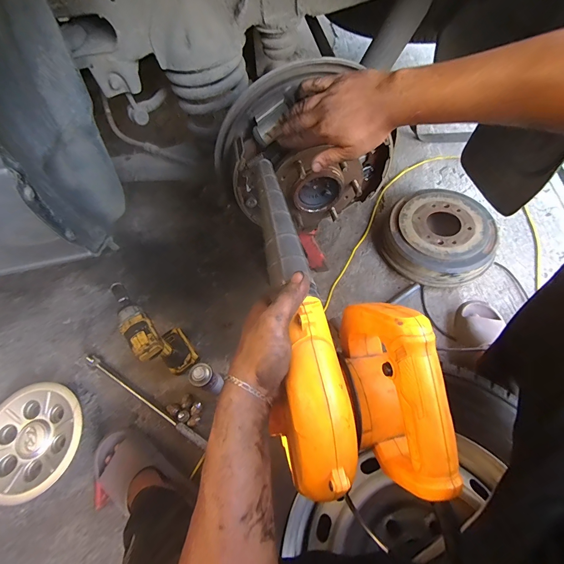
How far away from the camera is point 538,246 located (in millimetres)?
921

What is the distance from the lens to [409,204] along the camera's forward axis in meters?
0.947

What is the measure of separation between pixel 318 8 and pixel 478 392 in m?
0.743

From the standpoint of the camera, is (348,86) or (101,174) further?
(101,174)

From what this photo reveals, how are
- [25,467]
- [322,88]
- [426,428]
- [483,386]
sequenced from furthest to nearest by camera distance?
[25,467], [483,386], [322,88], [426,428]

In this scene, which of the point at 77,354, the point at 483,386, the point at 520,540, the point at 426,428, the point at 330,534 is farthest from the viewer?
the point at 77,354

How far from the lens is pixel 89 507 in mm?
731

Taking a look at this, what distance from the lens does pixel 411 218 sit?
3.003 ft

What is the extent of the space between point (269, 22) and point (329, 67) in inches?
6.89

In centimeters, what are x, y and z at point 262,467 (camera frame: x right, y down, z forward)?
(-1.6, 15.1, 25.0)

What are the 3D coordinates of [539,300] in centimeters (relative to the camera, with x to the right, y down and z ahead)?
(32.6, 2.3, 38.9)

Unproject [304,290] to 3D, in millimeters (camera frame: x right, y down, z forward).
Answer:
(21, 8, 284)

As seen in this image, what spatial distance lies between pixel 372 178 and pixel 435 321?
1.556 feet

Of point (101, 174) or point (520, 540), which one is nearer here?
point (520, 540)

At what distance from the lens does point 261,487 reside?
24.2 cm

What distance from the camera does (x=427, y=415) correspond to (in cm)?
22.7

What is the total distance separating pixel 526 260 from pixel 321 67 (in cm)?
84.2

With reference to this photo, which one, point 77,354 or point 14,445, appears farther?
point 77,354

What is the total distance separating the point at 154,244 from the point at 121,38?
0.599m

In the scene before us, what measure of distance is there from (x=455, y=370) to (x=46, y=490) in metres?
0.944

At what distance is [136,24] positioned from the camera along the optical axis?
0.513 m

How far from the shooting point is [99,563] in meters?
0.684

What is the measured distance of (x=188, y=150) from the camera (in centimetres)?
74.9
